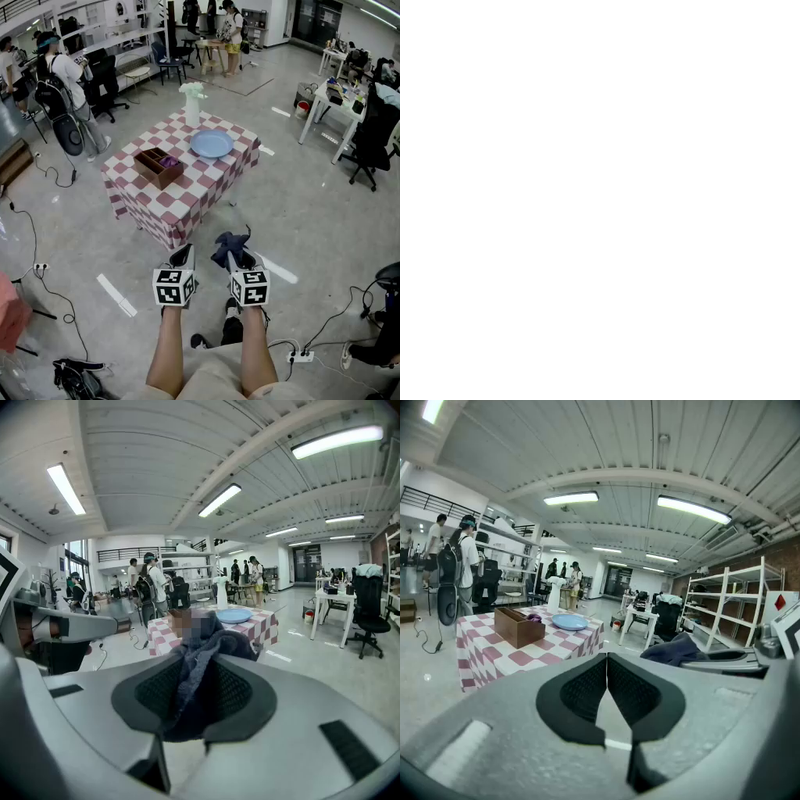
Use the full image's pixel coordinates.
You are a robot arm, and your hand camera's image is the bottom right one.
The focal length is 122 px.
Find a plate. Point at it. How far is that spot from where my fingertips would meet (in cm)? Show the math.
Where the fingertips would meet: at (615, 650), depth ≈ 11.0 cm
Plate: at (570, 622), depth ≈ 82.6 cm
Ahead = object depth - fingertip depth = 82.6 - 11.0 = 71.6 cm
Right of the fingertips ≈ -26.6 cm
Down from the fingertips ≈ 14.5 cm
Distance = √(ahead² + right² + down²) = √(71.6² + (-26.6)² + 14.5²) = 77.7 cm
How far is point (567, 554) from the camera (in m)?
5.445
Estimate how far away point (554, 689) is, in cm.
5.1
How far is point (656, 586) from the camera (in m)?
5.237
